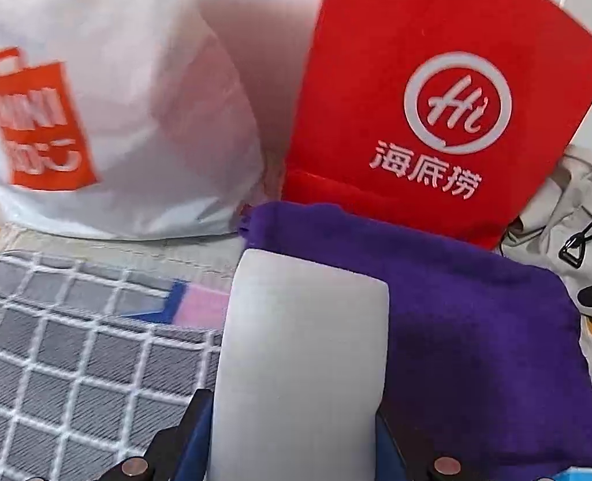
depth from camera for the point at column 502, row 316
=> 12.1 inches
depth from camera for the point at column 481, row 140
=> 9.8 inches
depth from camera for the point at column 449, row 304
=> 11.8 inches
